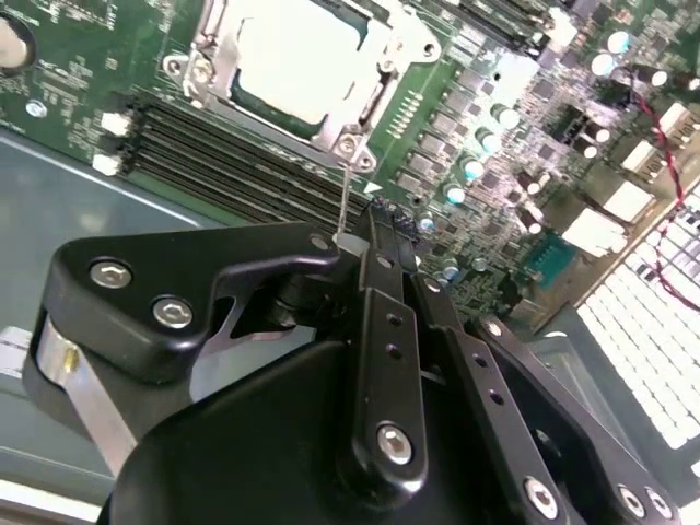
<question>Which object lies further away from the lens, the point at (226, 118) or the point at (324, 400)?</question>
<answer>The point at (226, 118)</answer>
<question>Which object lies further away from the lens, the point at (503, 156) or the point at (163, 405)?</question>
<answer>The point at (503, 156)</answer>
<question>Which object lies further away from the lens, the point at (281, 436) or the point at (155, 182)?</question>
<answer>The point at (155, 182)</answer>
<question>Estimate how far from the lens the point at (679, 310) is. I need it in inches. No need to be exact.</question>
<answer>Roughly 6 inches</answer>
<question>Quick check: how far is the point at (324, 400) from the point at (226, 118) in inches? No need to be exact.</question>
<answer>Roughly 6 inches</answer>
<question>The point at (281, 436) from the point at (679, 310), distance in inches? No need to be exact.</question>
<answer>Roughly 6 inches</answer>
